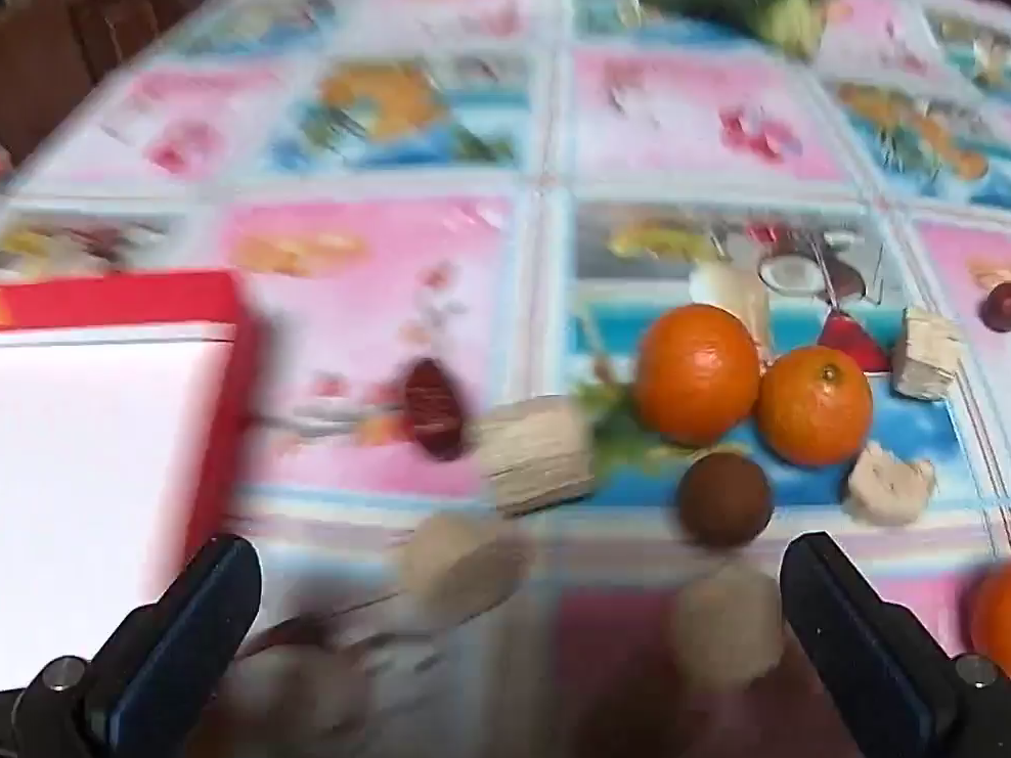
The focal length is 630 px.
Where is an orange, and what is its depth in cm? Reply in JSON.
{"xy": [696, 380], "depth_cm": 14.7}
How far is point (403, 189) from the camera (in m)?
0.24
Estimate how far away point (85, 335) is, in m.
0.18
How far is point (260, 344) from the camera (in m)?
0.18
